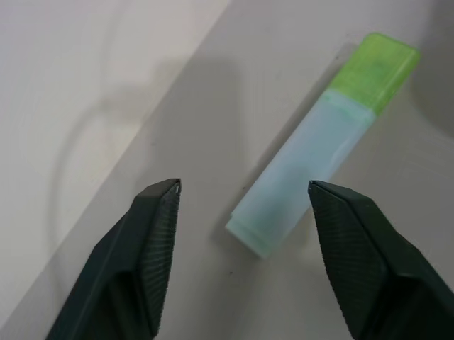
The overall length of the green-capped highlighter works out to 11 cm.
The distance from the camera to the green-capped highlighter is 12 cm.
